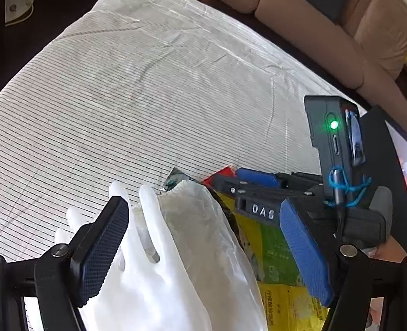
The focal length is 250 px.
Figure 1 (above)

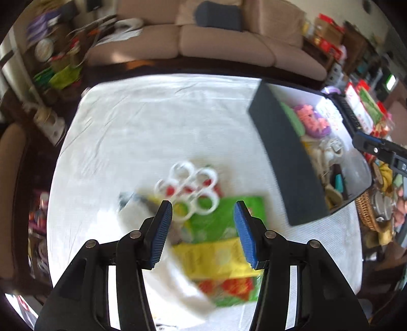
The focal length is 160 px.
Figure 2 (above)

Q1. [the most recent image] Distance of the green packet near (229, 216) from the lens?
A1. 27.9cm

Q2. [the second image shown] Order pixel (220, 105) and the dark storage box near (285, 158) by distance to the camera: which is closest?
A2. the dark storage box near (285, 158)

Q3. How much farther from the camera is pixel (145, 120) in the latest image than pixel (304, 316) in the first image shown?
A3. 13.9cm

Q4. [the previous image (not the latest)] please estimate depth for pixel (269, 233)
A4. 29.0cm

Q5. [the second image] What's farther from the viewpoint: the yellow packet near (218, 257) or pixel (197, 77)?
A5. pixel (197, 77)

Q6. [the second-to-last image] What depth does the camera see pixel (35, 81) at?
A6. 22.9cm

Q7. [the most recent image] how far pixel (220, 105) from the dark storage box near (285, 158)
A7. 23.2cm

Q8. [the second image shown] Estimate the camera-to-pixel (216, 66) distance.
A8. 87.6cm

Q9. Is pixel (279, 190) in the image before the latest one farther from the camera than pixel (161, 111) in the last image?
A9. no

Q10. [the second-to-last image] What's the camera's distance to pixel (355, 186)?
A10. 15.3cm

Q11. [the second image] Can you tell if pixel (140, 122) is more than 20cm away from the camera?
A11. yes

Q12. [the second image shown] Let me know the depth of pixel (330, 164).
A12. 29.5cm

